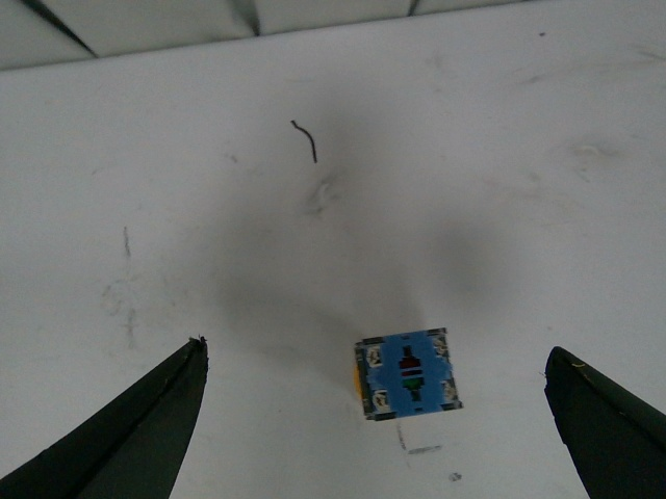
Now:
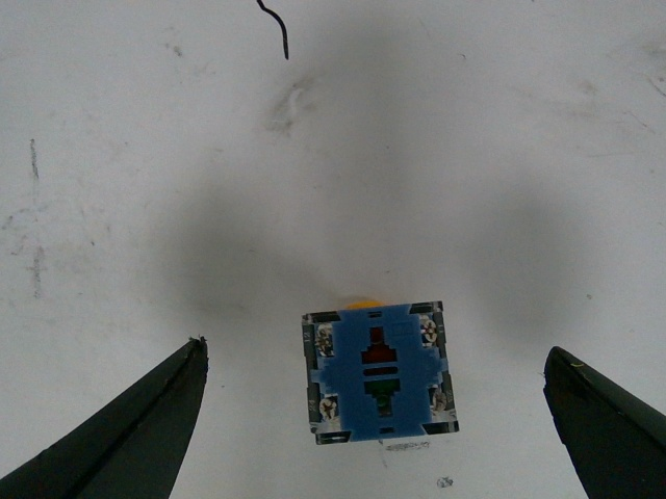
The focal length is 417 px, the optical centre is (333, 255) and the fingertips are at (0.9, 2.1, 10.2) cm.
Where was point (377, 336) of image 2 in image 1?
[408, 351]
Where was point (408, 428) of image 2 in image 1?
[431, 407]
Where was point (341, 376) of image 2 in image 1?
[388, 377]
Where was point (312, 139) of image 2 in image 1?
[338, 220]
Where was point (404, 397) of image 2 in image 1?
[427, 388]
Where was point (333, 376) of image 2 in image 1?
[382, 378]
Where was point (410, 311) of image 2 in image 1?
[426, 334]
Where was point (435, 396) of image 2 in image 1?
[446, 388]
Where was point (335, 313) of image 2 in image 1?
[381, 338]
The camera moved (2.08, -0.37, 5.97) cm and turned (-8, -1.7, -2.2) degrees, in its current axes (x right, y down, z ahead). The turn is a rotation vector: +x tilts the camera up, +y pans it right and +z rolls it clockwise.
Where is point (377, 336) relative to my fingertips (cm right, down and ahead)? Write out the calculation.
In image 1: (408, 351)
Lens distortion: small
Corrected for the turn = (408, 351) rotated by (8, 1.7, 2.2) degrees = (416, 295)
Parallax in y = 295 - 336 = -41 px
Pixels from centre = 295 - 255 = 40 px
Depth = (focal length × move down - pixels from centre × move ahead) / parallax = (417 × (-0.37) - 40 × 5.97) / (-41) = (-154.29 - 238.8) / (-41) = -393.09 / (-41) = 9.6 cm
Right of the camera = (x - centre x) × depth / focal length = (377 - 333) × 9.6 / 417 = 1.0 cm
Down from the camera = (y - centre y) × depth / focal length = (336 - 255) × 9.6 / 417 = 1.9 cm
From the fingertips = (right, down, depth) - fingertips = (1.0, 1.9, 9.6) - (0.9, 2.1, 10.2) = (0.1, -0.2, -0.6) cm
Is that point where the fingertips would close? yes
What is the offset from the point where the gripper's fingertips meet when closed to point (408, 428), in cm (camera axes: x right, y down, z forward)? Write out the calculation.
In image 1: (431, 407)
Lens distortion: small
Corrected for the turn = (431, 407) rotated by (8, 1.7, 2.2) degrees = (435, 348)
Parallax in y = 348 - 428 = -80 px
Pixels from centre = 348 - 255 = 93 px
Depth = (focal length × move down - pixels from centre × move ahead) / parallax = (417 × (-0.37) - 93 × 5.97) / (-80) = (-154.29 - 555.21) / (-80) = -709.5 / (-80) = 8.9 cm
Right of the camera = (x - centre x) × depth / focal length = (408 - 333) × 8.9 / 417 = 1.6 cm
Down from the camera = (y - centre y) × depth / focal length = (428 - 255) × 8.9 / 417 = 3.7 cm
From the fingertips = (right, down, depth) - fingertips = (1.6, 3.7, 8.9) - (0.9, 2.1, 10.2) = (0.7, 1.6, -1.3) cm
Is that point where the fingertips would close? yes
